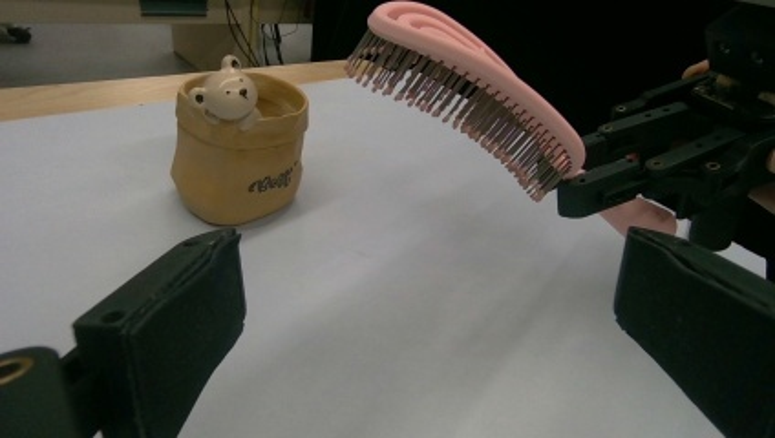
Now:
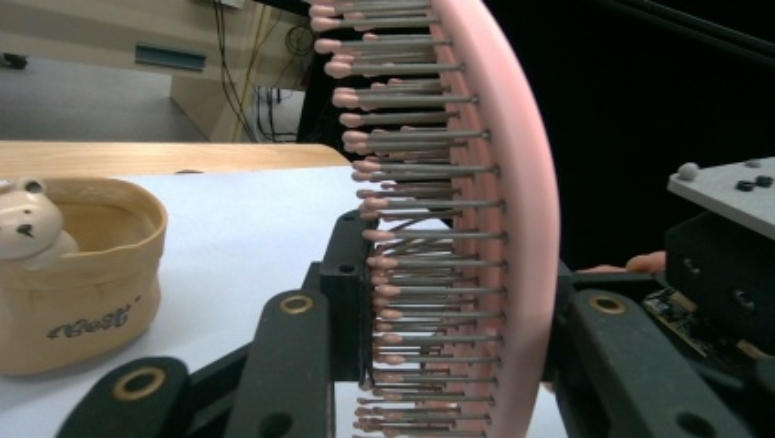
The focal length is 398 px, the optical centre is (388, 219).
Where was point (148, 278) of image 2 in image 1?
[299, 147]
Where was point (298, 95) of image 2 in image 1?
[304, 28]
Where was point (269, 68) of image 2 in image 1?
[270, 3]
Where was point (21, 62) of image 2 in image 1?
[25, 36]
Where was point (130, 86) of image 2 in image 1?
[133, 45]
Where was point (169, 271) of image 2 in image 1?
hidden
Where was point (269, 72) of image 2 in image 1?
[271, 7]
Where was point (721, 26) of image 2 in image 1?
out of view
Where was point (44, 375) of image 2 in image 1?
[241, 227]
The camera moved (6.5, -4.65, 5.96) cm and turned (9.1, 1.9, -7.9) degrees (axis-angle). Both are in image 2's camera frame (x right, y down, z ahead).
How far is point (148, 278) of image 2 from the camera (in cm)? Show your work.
In image 1: (299, 147)
Lens distortion: small
Corrected for the turn = (299, 147) rotated by (-9.1, -1.9, 7.9) degrees = (293, 198)
Disparity in x = 293 - 148 = 145 px
Pixels from centre = 293 - 388 = -95 px
Depth = (focal length * move right - pixels from centre * move ahead) / disparity = (398 * 6.5 - (-95) * 5.96) / 145 = (2587 - (-566.2)) / 145 = 3153.2 / 145 = 21.7 cm
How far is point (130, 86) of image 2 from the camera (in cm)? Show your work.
In image 1: (133, 45)
Lens distortion: small
Corrected for the turn = (133, 45) rotated by (-9.1, -1.9, 7.9) degrees = (152, 81)
Disparity in x = 152 - 130 = 22 px
Pixels from centre = 152 - 388 = -236 px
Depth = (focal length * move right - pixels from centre * move ahead) / disparity = (398 * 6.5 - (-236) * 5.96) / 22 = (2587 - (-1406.56)) / 22 = 3993.56 / 22 = 181.5 cm
